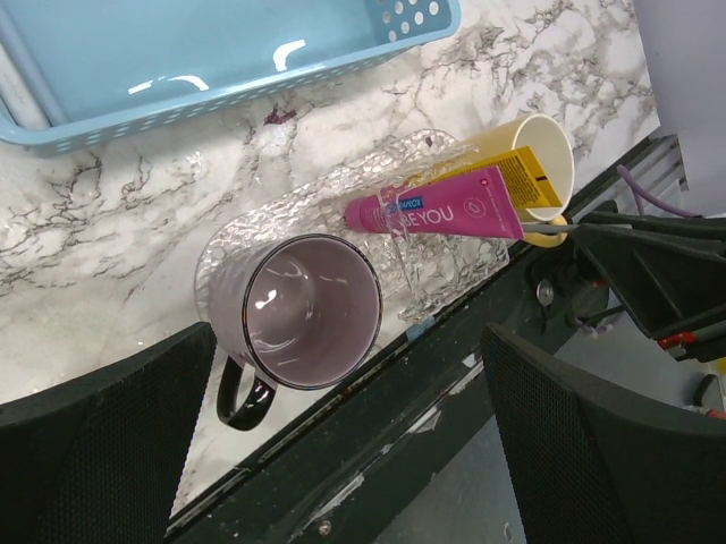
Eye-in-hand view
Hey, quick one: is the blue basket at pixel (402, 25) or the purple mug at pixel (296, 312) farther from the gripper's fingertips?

blue basket

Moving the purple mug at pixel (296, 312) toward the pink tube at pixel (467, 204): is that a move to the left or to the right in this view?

right

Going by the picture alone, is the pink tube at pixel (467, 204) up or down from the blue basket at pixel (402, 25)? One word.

down

